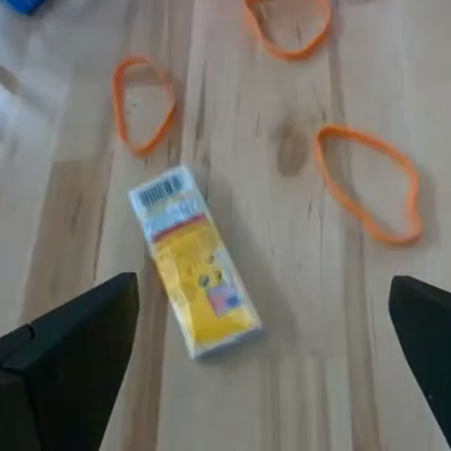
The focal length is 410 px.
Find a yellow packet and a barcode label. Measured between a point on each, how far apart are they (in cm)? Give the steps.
Yellow packet: at (208, 298), depth ≈ 19.1 cm
Barcode label: at (167, 187), depth ≈ 21.7 cm
Gap across the image ≈ 6.0 cm
Depth gap = 21.7 − 19.1 = 2.6 cm
Straight-line distance = √(gap across the image² + depth gap²) = √(6.0² + 2.6²) = 6.5 cm
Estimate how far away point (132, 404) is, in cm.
19.6
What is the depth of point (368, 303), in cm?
18.7
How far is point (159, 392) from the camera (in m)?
0.195
